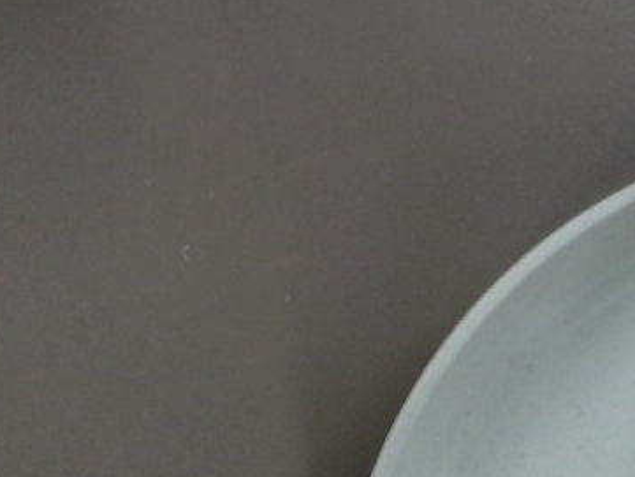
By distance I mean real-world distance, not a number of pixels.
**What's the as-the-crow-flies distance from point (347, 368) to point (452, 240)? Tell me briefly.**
Best guess: 3.6 cm.

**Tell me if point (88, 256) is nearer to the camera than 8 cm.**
no

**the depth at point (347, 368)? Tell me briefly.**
Approximately 17.3 cm.

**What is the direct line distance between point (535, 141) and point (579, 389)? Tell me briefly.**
5.3 cm or so.

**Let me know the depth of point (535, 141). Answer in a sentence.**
Point (535, 141) sits about 17.7 cm away.

